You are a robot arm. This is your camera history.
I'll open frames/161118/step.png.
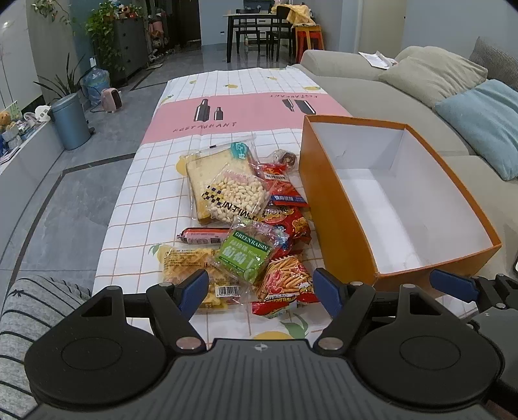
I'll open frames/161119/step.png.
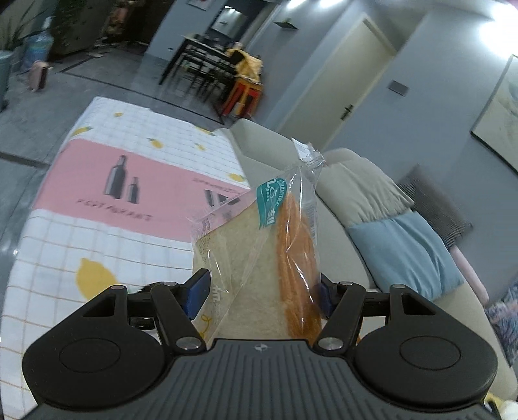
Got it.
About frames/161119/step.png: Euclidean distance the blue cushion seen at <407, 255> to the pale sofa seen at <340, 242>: 29 cm.
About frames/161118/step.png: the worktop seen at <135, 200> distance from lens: 40 cm.
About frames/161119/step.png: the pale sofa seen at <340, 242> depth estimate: 87 cm.
